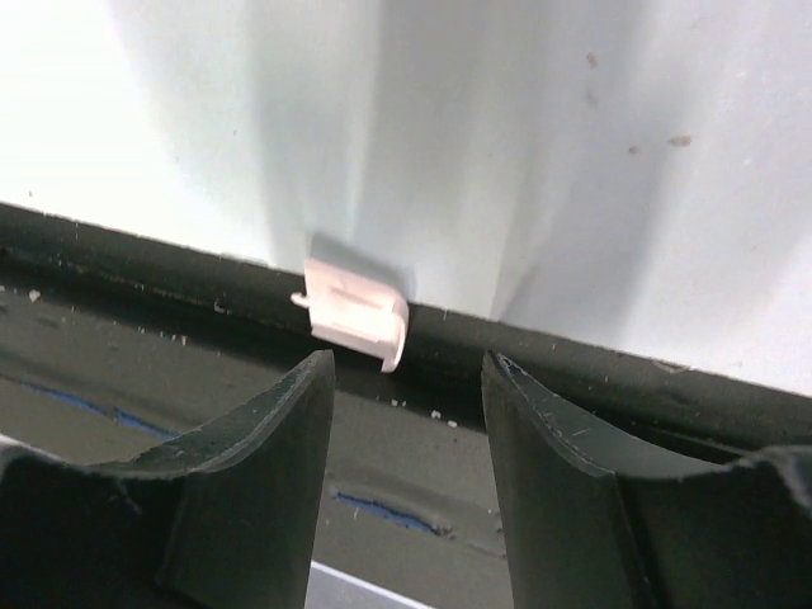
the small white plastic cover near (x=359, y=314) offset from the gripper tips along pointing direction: 19 mm
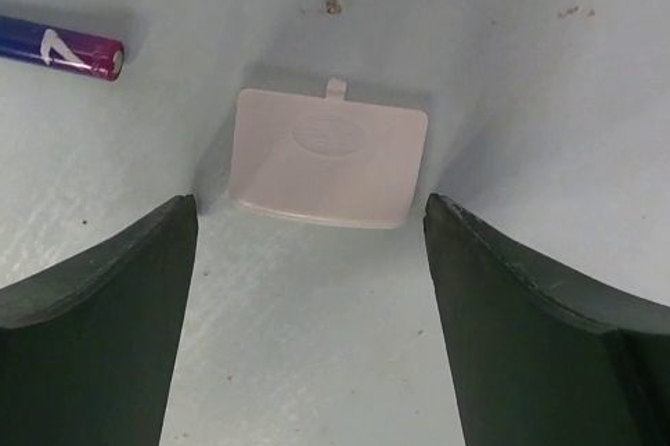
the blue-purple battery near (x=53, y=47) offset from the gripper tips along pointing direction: 16 mm
